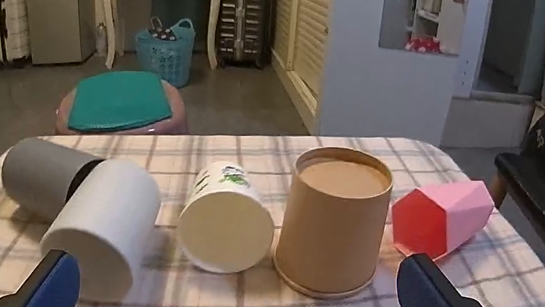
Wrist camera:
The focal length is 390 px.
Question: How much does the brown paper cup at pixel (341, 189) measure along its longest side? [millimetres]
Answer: roughly 117 mm

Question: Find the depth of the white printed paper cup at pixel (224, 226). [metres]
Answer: roughly 0.281 m

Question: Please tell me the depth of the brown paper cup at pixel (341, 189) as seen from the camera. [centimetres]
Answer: roughly 25.8 cm

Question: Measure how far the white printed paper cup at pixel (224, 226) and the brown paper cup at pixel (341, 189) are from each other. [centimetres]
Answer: roughly 8.8 cm

